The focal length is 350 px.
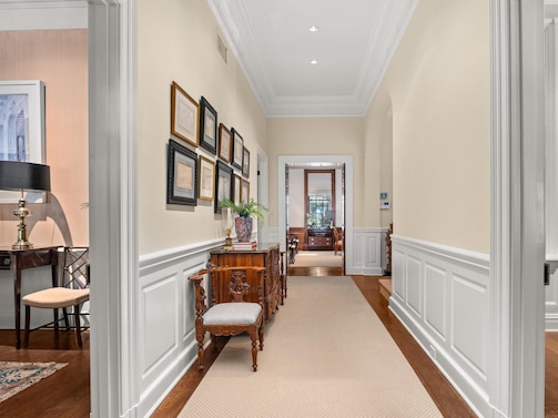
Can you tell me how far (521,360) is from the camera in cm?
164

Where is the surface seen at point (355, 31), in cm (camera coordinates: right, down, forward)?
(96, -220, 421)

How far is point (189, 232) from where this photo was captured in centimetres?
285

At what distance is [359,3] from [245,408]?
12.7 feet

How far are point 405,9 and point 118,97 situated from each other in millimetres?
3004

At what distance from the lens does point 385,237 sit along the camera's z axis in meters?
6.61

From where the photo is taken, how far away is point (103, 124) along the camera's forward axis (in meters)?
1.86

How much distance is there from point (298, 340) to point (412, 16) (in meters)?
3.37

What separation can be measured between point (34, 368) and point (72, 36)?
320 cm

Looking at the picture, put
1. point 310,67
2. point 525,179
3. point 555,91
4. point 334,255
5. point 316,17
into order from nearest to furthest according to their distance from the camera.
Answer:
point 525,179, point 555,91, point 316,17, point 310,67, point 334,255

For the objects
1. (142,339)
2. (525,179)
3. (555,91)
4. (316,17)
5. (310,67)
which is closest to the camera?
(525,179)

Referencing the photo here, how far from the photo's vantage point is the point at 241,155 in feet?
15.4

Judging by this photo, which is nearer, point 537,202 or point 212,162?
point 537,202

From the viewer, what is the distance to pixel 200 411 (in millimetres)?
2093

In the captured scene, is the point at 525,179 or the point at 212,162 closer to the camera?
the point at 525,179

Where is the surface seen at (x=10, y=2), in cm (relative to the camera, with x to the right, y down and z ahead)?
(-271, -210, 376)

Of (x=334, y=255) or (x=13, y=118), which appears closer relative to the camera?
(x=13, y=118)

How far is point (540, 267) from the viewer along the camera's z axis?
1643 millimetres

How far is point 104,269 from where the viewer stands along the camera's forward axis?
1.85 m

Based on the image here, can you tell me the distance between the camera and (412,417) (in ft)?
6.32

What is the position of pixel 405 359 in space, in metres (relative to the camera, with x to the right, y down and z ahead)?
(1.03, 1.23, 2.72)

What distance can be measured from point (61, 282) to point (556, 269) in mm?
5074

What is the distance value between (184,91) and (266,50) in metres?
2.51
